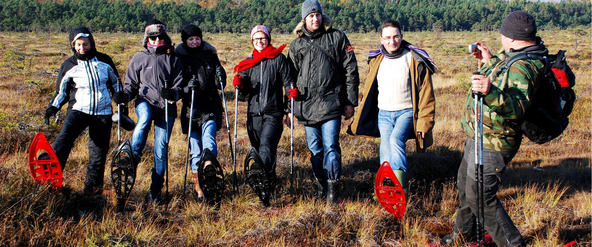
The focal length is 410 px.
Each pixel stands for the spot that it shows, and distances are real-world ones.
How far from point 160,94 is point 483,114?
307 cm

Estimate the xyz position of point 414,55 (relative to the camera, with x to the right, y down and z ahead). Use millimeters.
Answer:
(1161, -663, 4016)

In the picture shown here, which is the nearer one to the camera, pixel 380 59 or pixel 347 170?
pixel 380 59

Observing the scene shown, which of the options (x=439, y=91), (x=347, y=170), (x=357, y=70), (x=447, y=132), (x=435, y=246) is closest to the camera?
(x=435, y=246)

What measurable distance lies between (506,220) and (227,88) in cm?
1149

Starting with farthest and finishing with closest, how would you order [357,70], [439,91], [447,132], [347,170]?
[439,91]
[447,132]
[347,170]
[357,70]

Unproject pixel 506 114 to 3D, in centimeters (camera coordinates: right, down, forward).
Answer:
(145, -6, 283)

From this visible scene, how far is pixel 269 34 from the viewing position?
4434 mm

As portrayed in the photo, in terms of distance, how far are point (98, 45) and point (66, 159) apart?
34.2m

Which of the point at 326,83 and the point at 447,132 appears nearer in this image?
the point at 326,83

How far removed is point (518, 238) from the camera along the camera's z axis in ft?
10.5

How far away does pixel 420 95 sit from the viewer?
13.0ft

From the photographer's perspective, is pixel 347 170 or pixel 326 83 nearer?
pixel 326 83

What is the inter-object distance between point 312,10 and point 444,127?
5.39m

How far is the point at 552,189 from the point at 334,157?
2.85m

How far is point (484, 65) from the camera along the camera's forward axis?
331 centimetres

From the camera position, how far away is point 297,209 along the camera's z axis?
408 cm

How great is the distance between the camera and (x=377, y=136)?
457 cm

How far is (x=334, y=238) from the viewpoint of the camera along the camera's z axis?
3650mm

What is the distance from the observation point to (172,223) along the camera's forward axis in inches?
153

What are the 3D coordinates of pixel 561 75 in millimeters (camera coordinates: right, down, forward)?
(1826, -330, 2818)

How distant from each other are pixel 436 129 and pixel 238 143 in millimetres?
4162

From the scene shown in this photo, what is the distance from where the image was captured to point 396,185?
3.83 metres
